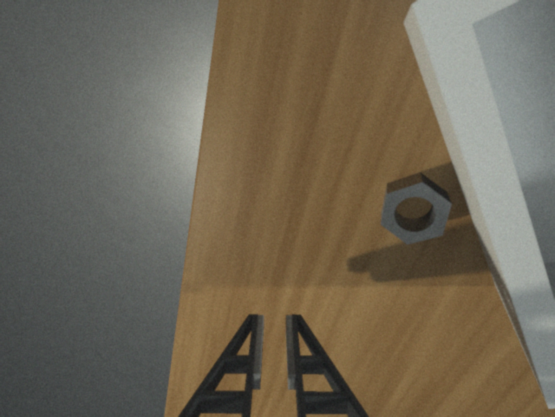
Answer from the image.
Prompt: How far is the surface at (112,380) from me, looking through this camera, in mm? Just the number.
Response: 1436

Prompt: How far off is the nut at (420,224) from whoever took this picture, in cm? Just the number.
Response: 11.5

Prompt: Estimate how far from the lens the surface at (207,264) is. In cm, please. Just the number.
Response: 15.7

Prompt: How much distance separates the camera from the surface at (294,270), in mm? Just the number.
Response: 144

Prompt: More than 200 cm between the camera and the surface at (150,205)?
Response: no

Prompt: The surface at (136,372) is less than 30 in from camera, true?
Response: no

